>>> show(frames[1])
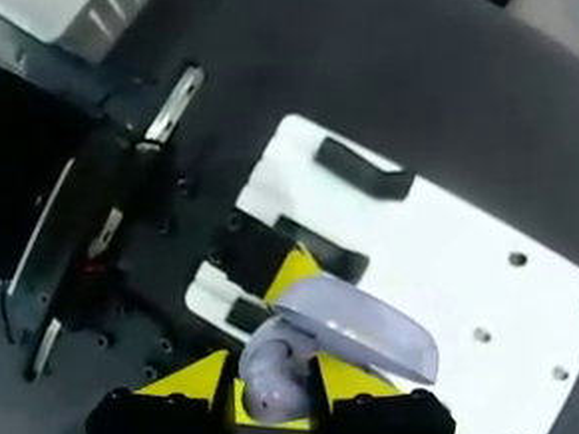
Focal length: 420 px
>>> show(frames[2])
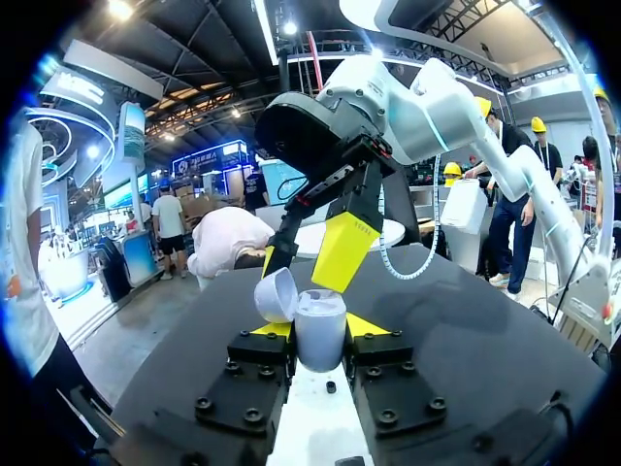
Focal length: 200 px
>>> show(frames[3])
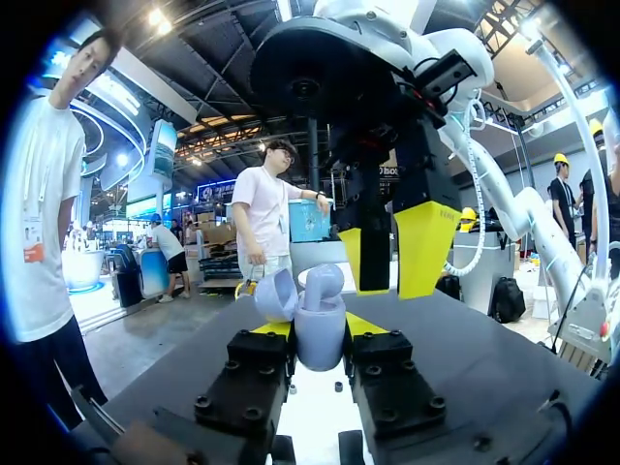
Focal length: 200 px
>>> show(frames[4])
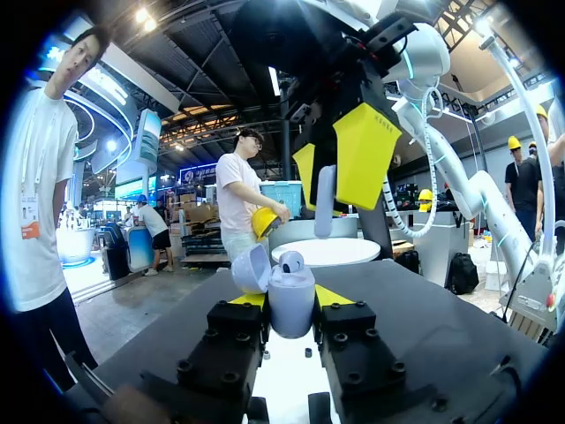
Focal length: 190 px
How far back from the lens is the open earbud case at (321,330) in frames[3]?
Around 8.7 cm.
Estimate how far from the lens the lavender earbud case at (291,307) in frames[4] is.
Around 7.9 cm.
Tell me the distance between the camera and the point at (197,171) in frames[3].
Around 568.6 cm.
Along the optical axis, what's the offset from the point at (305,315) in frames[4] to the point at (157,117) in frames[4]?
Around 252.4 cm.
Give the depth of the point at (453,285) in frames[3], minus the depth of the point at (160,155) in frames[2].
-285.9 cm.
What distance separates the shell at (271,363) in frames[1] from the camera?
Around 10.4 cm.
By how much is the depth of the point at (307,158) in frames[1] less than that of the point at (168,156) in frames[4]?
523.9 cm.
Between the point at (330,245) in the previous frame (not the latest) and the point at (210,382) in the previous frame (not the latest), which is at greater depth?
The point at (330,245) in the previous frame (not the latest).
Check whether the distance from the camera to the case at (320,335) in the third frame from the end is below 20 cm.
Yes.
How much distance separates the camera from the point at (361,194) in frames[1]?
Around 28.4 cm.
